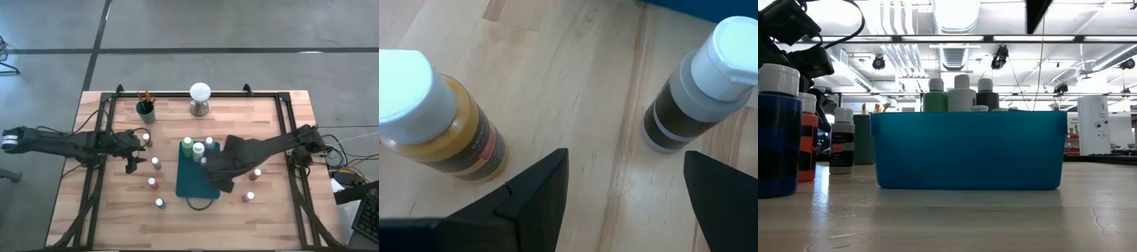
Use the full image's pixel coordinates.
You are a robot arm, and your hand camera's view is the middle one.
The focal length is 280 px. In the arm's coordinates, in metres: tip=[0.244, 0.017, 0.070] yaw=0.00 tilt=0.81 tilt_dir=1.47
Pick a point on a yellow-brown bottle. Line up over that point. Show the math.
Yellow-brown bottle: pixel (418, 118)
Spot straight below the gripper: (605, 194)
Offset right in the image: about -0.068 m
Offset up in the image: about 0.004 m
Image right, in the arm's axes = (cos(yaw), sin(yaw)) = (cos(0.00), sin(0.00)) = (1.000, 0.000)
Image up, in the arm's axes = (-sin(yaw), cos(yaw)) = (0.000, 1.000)
Move = offset right * image right + offset up * image up = -0.068 * (1.000, 0.000) + 0.004 * (0.000, 1.000) = (-0.068, 0.004) m
Target = tip + move = (0.244, 0.017) + (-0.068, 0.004) = (0.176, 0.021) m
Length of the move = sqrt((-0.068)^2 + 0.004^2) = 0.068 m
Lined up to begin with (within 0.02 m)? 0.068 >= 0.02, so no
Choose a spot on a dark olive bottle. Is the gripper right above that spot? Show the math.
Dark olive bottle: pixel (709, 83)
Spot straight below the gripper: (605, 194)
Offset right in the image: about 0.029 m
Offset up in the image: about 0.026 m
Image right, in the arm's axes = (cos(yaw), sin(yaw)) = (cos(0.00), sin(0.00)) = (1.000, 0.000)
Image up, in the arm's axes = (-sin(yaw), cos(yaw)) = (0.000, 1.000)
Move = offset right * image right + offset up * image up = 0.029 * (1.000, 0.000) + 0.026 * (0.000, 1.000) = (0.029, 0.026) m
Target = tip + move = (0.244, 0.017) + (0.029, 0.026) = (0.273, 0.043) m
Length of the move = sqrt(0.029^2 + 0.026^2) = 0.039 m
Lined up (within 0.02 m)? 0.039 >= 0.02, so no
